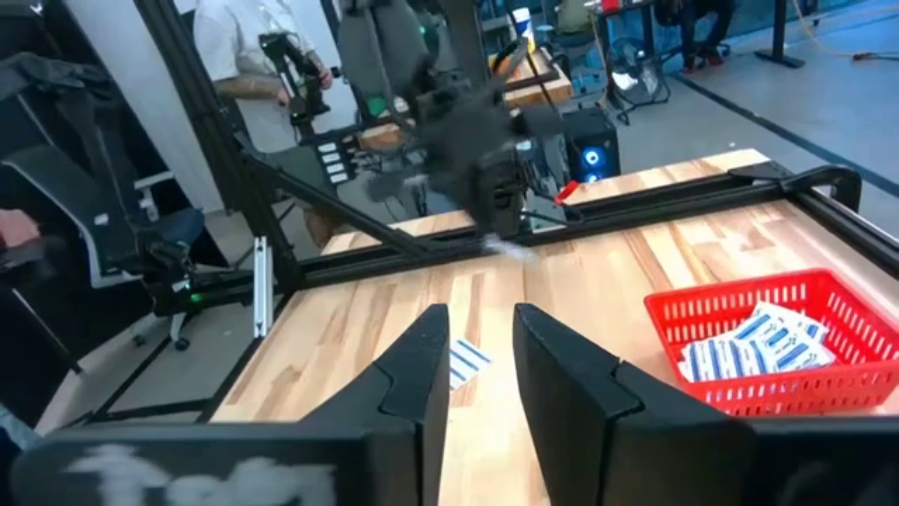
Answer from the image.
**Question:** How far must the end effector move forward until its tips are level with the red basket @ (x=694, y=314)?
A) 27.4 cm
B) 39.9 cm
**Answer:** A) 27.4 cm

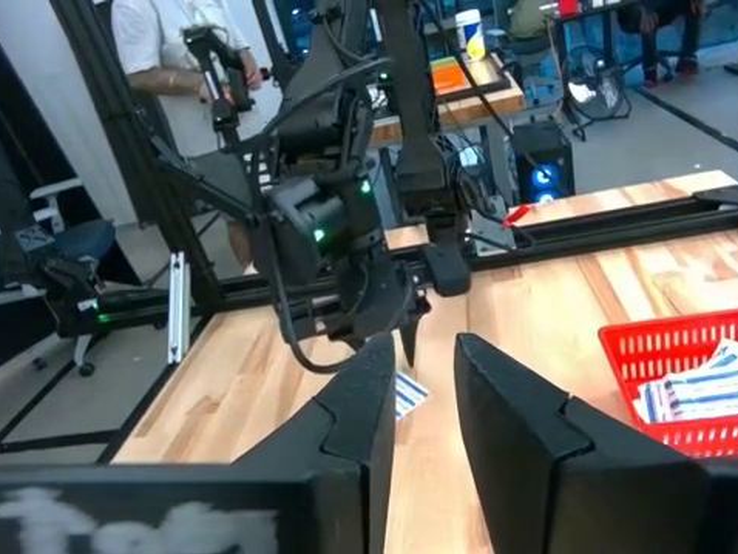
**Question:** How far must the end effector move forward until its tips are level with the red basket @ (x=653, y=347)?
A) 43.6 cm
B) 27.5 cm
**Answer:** B) 27.5 cm

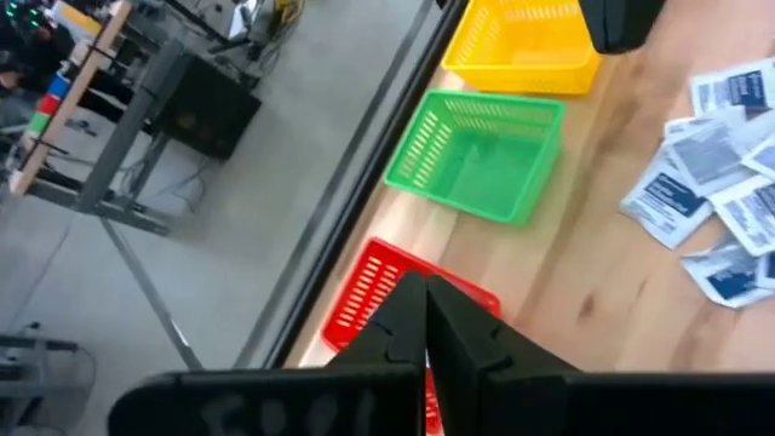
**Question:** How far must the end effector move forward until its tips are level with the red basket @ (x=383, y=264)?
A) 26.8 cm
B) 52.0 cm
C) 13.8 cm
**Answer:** A) 26.8 cm

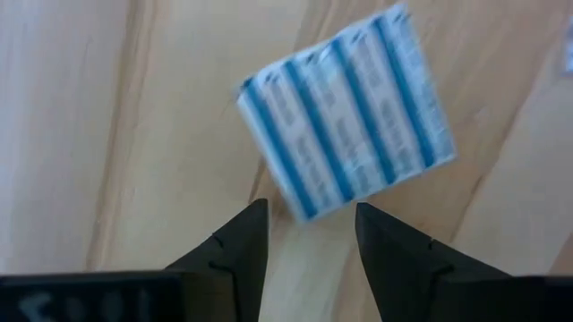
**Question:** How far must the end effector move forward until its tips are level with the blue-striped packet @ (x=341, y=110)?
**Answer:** 1.1 cm

